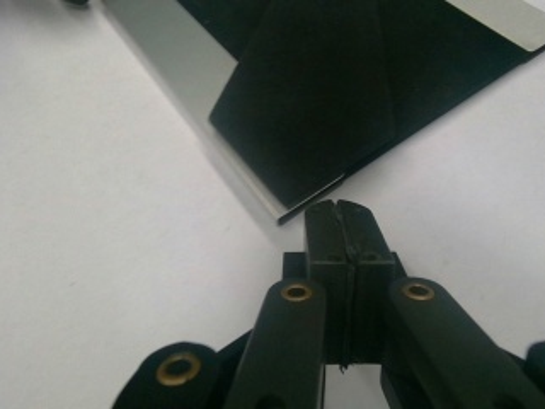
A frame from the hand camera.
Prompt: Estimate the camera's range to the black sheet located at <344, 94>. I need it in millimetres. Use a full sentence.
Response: Seen from the camera, the black sheet located at <344, 94> lies at a depth of 148 millimetres.

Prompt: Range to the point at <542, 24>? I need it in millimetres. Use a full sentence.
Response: In camera coordinates, the point at <542, 24> has a depth of 162 millimetres.

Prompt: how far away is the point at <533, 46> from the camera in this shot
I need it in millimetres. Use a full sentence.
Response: The distance between the lens and the point at <533, 46> is 155 millimetres.

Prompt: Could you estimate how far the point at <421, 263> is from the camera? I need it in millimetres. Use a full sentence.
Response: The camera depth at the point at <421, 263> is 113 millimetres.

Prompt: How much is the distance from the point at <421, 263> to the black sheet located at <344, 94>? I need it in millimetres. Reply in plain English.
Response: Straight-line distance, the point at <421, 263> to the black sheet located at <344, 94>: 74 millimetres.

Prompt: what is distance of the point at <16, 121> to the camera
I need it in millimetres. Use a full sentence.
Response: The estimated depth of the point at <16, 121> from the camera is 161 millimetres.

